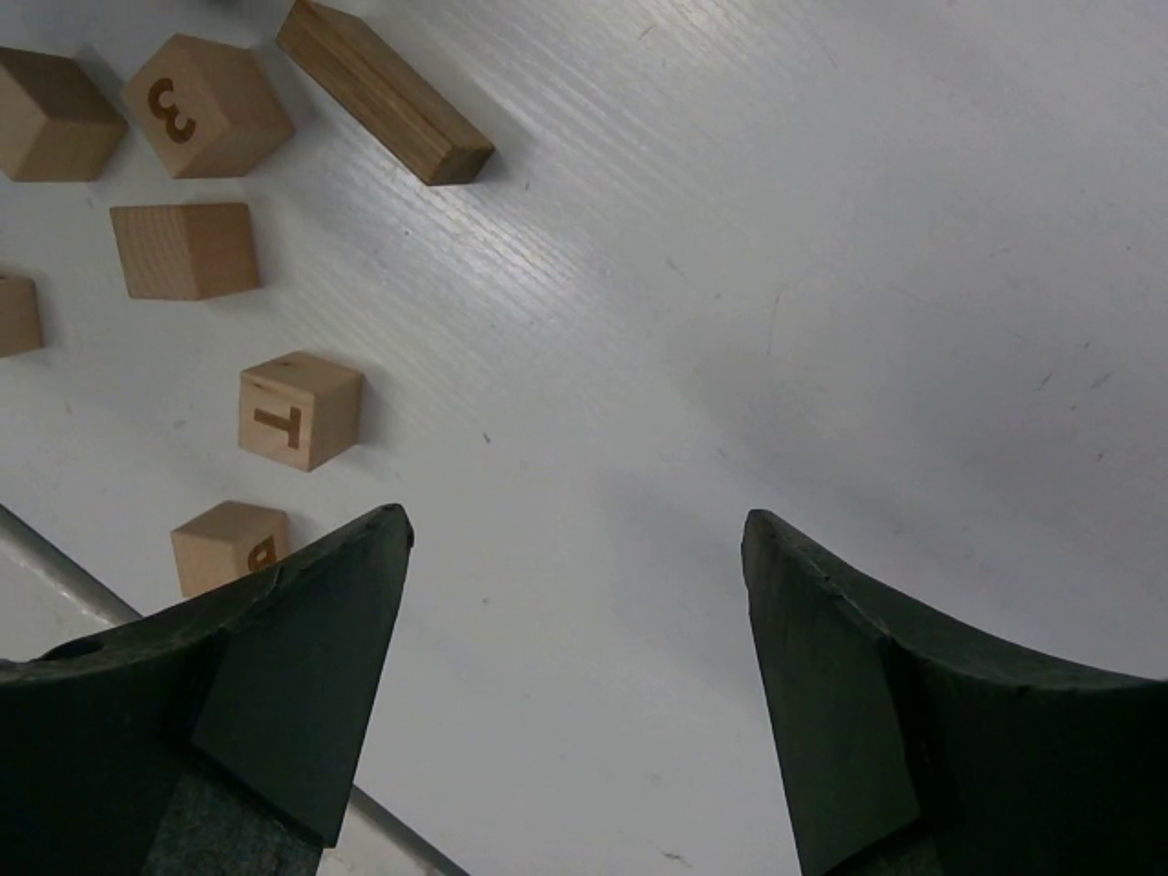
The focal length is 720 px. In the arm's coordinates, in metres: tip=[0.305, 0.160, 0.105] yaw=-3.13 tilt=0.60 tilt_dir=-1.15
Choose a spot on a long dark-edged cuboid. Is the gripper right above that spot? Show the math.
Long dark-edged cuboid: pixel (384, 90)
Going straight down, the gripper lands at: (661, 400)
Offset right in the picture ≈ -0.074 m
Offset up in the picture ≈ 0.092 m
Picture right, in the arm's axes = (cos(yaw), sin(yaw)) = (cos(-3.13), sin(-3.13)) = (-1.000, -0.012)
Picture up, in the arm's axes = (-sin(yaw), cos(yaw)) = (0.012, -1.000)
Move = offset right × picture right + offset up × picture up = -0.074 × (-1.000, -0.012) + 0.092 × (0.012, -1.000) = (0.075, -0.091) m
Target = tip + move = (0.305, 0.160) + (0.075, -0.091) = (0.380, 0.069) m
Distance to move = √(0.075² + (-0.091)²) = 0.118 m
Lined up (within 0.02 m)? 0.118 ≥ 0.02, so no
